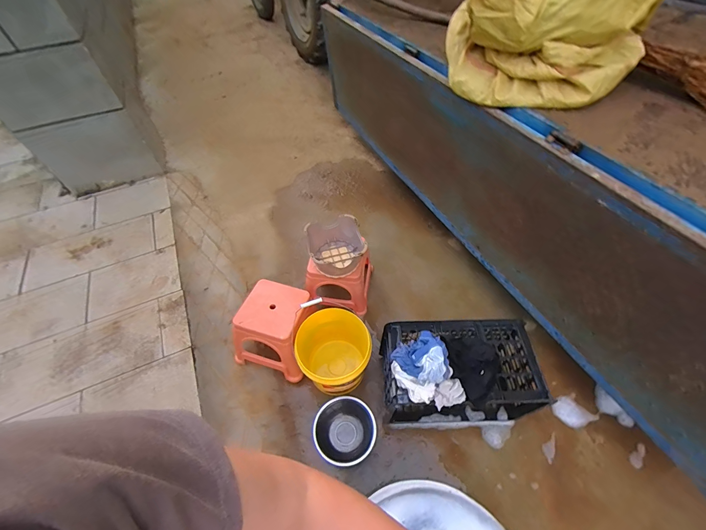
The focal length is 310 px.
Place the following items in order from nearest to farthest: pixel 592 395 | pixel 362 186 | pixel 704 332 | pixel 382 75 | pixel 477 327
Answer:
pixel 704 332
pixel 477 327
pixel 592 395
pixel 382 75
pixel 362 186

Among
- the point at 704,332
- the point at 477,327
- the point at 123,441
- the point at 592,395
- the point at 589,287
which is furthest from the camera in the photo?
the point at 592,395

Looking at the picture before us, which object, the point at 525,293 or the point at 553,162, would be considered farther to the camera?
the point at 525,293

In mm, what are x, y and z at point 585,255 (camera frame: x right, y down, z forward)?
(687, -29, 918)

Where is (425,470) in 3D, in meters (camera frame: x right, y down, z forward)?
(0.253, 0.718, 1.087)

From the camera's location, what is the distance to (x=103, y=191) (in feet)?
7.286

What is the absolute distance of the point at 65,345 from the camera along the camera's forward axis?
1.481 metres

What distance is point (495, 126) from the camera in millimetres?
1017

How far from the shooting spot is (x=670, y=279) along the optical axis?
0.740 meters

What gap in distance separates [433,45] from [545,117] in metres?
0.715

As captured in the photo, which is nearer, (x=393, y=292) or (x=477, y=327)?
(x=477, y=327)

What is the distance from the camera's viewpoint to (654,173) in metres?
0.757

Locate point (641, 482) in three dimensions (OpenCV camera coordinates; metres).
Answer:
(1.023, 0.773, 1.103)

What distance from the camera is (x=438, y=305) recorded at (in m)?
1.493

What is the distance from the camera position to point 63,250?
1936mm

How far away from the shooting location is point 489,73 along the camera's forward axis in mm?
991

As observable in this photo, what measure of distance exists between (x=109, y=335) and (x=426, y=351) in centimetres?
149.9

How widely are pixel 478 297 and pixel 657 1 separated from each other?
3.716ft

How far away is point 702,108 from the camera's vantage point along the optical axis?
0.940m

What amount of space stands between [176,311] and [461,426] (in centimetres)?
134.6

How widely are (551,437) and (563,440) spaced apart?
1.58 inches

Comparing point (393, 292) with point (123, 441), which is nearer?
point (123, 441)

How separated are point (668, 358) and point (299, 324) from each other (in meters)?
1.061
